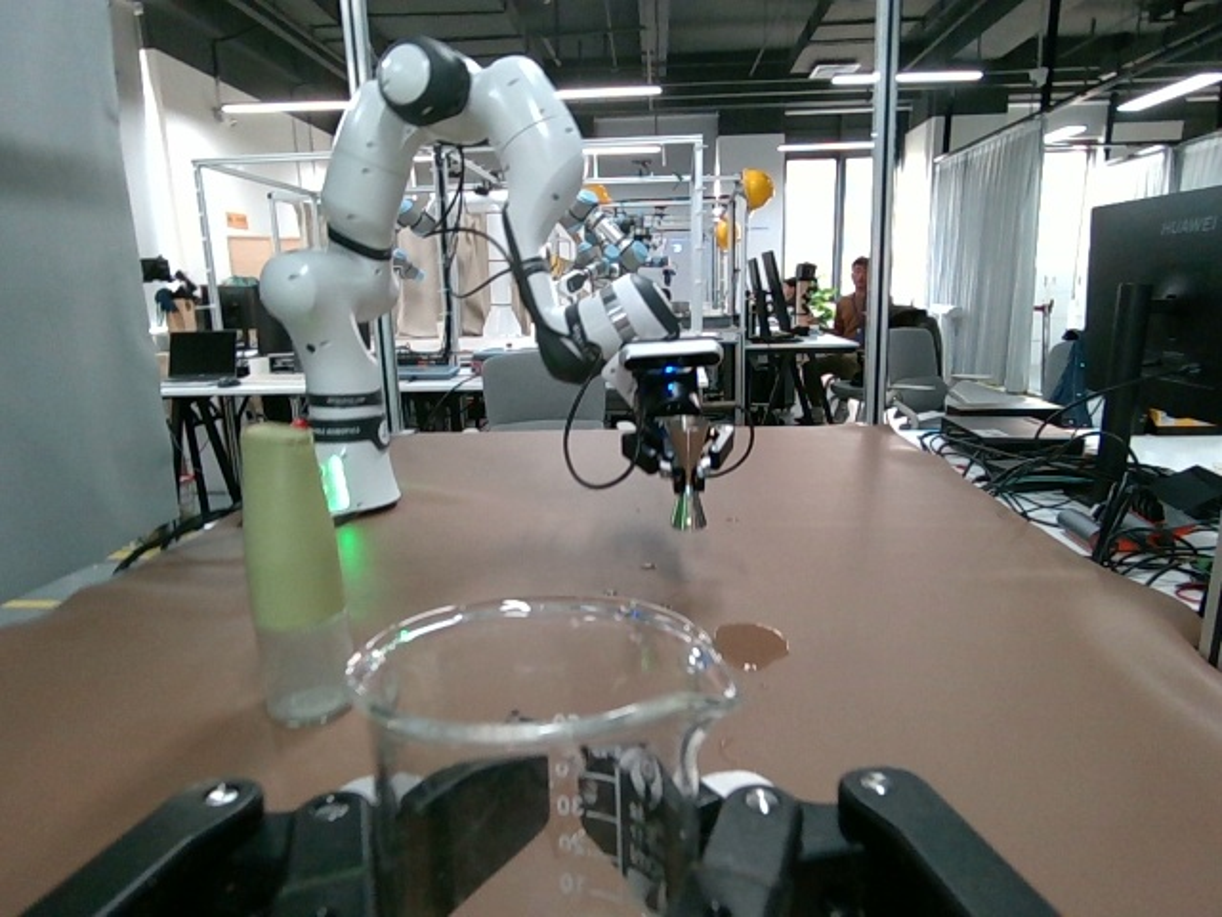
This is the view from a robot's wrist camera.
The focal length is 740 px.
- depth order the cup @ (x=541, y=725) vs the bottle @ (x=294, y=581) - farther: The bottle
